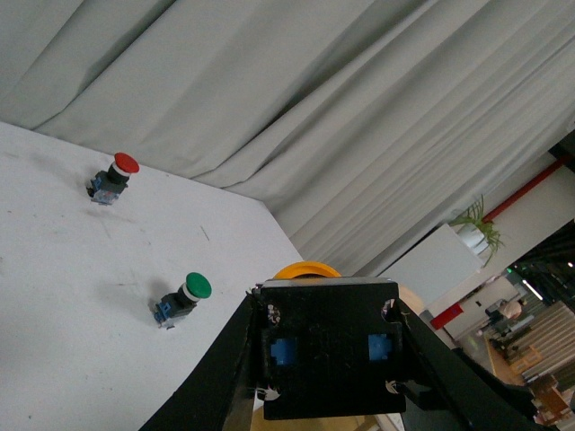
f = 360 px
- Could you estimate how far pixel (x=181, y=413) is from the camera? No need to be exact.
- 6 cm.
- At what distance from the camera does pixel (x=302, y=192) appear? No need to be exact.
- 115 cm.
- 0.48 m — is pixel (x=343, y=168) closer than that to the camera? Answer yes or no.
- No.
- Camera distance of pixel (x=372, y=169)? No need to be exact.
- 122 cm.
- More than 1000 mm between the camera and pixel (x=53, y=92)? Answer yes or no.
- No.
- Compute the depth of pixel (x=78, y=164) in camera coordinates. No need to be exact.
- 55 cm.
